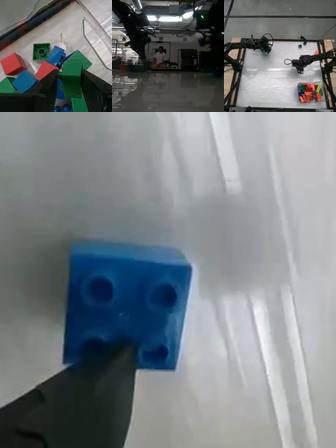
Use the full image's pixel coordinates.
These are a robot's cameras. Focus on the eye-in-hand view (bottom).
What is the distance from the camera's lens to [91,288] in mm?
107

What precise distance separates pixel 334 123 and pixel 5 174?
0.098 metres

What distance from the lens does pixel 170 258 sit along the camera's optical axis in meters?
0.114

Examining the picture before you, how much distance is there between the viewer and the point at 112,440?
90 millimetres

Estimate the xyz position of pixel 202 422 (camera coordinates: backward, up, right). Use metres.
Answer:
(-0.149, -0.052, 0.013)

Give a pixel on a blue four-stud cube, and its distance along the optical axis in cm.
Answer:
[127,303], 10.9 cm

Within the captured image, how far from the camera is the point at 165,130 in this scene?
4.65 inches

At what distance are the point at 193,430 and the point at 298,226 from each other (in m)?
0.082

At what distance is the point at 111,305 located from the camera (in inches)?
4.19

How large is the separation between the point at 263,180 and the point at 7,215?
0.076 meters

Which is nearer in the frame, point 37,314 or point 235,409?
point 37,314

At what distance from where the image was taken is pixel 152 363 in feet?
0.373

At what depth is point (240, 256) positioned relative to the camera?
13.2 cm

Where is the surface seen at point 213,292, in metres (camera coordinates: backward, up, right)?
(-0.135, -0.004, 0.015)

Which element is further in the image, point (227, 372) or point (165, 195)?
point (227, 372)

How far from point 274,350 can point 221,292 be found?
31mm

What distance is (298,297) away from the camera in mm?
140
